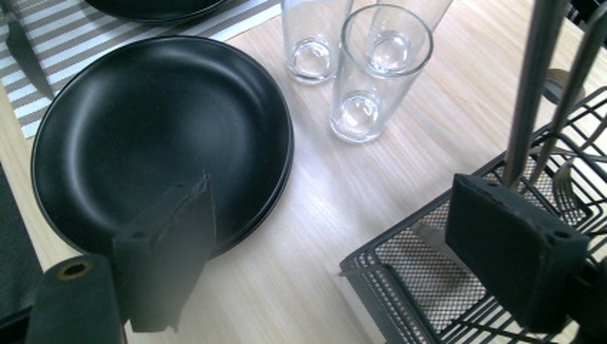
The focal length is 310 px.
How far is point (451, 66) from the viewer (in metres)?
0.339

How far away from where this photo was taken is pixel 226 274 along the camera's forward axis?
0.259 meters

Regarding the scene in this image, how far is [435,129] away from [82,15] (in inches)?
16.02

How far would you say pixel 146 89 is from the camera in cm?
29.8

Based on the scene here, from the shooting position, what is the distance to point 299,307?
252mm

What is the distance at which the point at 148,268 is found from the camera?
0.064m

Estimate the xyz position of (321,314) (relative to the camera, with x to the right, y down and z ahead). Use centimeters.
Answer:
(1.5, 11.6, 25.0)

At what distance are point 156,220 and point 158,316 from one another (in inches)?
0.83

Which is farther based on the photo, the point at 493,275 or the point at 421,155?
the point at 421,155

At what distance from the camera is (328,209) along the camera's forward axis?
28.0 centimetres

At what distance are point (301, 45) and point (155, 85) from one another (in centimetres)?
14.6

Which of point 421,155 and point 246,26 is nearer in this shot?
point 421,155

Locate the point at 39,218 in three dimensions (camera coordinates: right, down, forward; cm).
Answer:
(-23.1, 4.1, 27.1)

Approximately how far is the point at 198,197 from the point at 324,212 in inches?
8.00

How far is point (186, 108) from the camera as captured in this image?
295mm

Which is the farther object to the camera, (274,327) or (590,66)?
(274,327)

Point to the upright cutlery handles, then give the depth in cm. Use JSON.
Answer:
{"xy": [534, 79], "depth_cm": 12.0}

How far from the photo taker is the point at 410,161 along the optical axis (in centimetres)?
29.9
